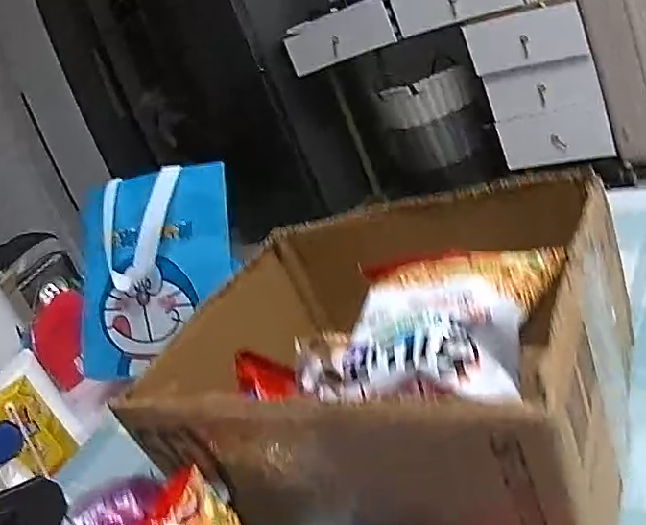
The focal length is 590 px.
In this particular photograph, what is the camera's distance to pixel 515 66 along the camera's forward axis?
174.3cm

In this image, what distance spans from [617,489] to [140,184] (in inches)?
26.44

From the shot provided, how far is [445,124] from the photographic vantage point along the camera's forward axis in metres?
2.027

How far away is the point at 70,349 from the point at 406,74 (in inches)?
64.75

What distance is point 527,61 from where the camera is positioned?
67.39 inches

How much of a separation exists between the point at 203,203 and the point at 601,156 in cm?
147.9

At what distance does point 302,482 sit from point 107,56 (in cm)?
310.8

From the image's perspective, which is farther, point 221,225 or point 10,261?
point 10,261

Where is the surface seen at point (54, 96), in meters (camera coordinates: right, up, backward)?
(-1.641, 1.032, -3.198)

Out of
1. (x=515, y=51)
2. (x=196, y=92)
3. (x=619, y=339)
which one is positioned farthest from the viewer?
(x=196, y=92)

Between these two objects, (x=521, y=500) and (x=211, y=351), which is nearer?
(x=521, y=500)

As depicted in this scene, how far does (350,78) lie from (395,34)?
0.387 meters

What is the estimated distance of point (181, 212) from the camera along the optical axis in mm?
720

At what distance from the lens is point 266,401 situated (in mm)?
206

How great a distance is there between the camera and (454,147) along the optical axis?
6.750 ft

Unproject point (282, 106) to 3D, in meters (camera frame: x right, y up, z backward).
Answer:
(-0.177, 0.622, -2.300)

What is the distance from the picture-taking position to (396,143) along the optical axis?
214.9cm

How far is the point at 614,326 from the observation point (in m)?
0.237

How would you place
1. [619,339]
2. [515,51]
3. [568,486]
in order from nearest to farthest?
1. [568,486]
2. [619,339]
3. [515,51]

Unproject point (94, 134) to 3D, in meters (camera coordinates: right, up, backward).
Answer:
(-1.337, 0.764, -3.194)

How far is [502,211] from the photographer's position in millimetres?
298

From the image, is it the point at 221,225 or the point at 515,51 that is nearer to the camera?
the point at 221,225

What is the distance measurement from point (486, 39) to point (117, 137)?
2.122 meters
